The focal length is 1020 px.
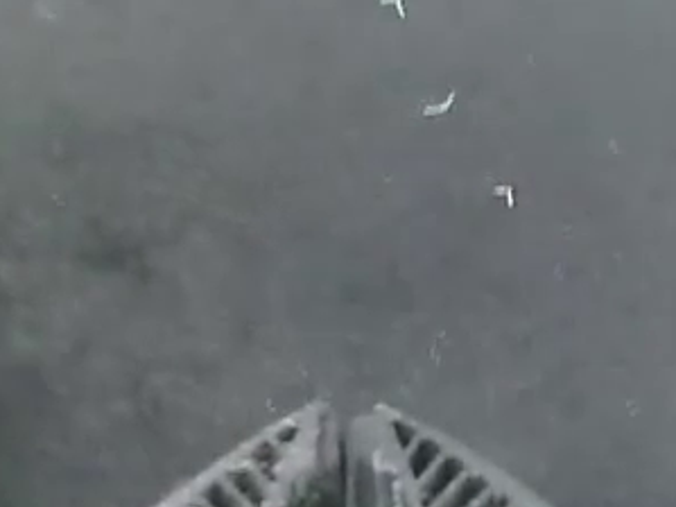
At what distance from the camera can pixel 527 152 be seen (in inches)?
9.16

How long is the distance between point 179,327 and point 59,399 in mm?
26

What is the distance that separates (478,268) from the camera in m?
0.21

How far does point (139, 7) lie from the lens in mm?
262

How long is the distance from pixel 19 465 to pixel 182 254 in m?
0.05

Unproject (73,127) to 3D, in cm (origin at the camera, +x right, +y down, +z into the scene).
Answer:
(-5.9, -2.8, 24.0)

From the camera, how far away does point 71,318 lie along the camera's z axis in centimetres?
21.1

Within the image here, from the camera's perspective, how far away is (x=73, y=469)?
0.19m

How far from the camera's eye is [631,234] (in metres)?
0.22

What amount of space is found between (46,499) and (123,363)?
0.03m

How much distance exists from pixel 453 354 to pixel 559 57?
8.8 cm

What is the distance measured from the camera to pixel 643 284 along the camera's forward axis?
211 millimetres

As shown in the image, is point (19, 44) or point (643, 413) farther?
point (19, 44)

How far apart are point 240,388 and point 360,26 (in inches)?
4.07

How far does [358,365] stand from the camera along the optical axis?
0.20 meters

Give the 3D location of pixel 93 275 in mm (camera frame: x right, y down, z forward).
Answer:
(-50, 5, 217)

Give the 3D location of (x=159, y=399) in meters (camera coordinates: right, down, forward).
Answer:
(-0.034, 0.028, 0.199)

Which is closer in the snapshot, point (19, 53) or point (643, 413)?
point (643, 413)

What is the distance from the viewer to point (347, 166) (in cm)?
23.1

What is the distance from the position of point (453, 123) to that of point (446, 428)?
78 millimetres
